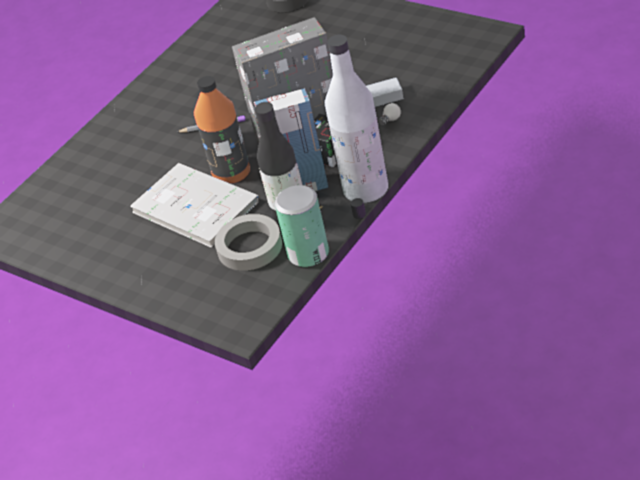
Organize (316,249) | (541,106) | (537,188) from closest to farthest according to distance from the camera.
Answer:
(316,249)
(537,188)
(541,106)

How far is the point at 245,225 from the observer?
218.1cm

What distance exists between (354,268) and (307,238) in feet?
3.91

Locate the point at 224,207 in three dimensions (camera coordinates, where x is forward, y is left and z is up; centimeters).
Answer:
(222.4, 16.1, 5.5)

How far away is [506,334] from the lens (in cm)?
300.7

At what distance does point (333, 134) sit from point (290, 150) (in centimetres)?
7.8

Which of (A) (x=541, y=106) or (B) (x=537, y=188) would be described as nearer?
(B) (x=537, y=188)

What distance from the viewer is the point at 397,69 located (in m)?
2.45

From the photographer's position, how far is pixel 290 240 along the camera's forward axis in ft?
6.79

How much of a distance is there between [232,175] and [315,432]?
82.6 cm

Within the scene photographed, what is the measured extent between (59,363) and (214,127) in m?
1.18

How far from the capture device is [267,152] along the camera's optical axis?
2080mm

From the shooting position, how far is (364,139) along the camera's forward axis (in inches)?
83.02

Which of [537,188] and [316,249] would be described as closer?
[316,249]

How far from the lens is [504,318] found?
3043 millimetres

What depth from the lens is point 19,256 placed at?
224.4 cm

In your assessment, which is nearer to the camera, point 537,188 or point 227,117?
point 227,117

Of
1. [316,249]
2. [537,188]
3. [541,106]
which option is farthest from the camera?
[541,106]

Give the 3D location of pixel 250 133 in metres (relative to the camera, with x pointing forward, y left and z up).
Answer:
(2.384, 0.125, 0.192)

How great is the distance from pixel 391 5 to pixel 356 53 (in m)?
0.16

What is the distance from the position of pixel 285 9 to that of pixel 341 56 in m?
0.65

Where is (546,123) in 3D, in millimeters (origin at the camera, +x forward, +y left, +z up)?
(3523, -603, 310)

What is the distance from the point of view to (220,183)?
227.1 centimetres
